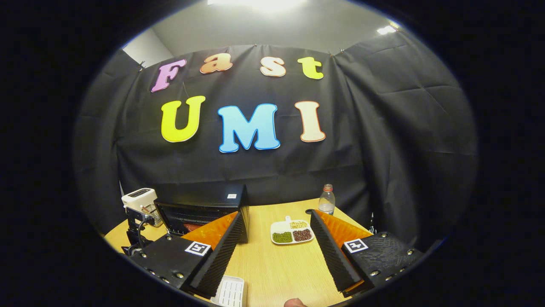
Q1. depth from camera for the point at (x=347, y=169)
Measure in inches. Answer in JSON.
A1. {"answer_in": 30.2}

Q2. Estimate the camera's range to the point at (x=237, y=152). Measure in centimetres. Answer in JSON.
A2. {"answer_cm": 69.9}

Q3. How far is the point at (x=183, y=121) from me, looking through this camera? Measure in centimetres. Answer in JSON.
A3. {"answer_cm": 65.6}

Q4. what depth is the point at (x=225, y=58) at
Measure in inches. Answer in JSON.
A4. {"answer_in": 27.5}

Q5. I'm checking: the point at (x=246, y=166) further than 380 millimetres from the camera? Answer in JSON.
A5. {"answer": true}

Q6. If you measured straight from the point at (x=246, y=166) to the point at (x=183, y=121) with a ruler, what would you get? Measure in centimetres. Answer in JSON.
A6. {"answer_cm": 48.9}

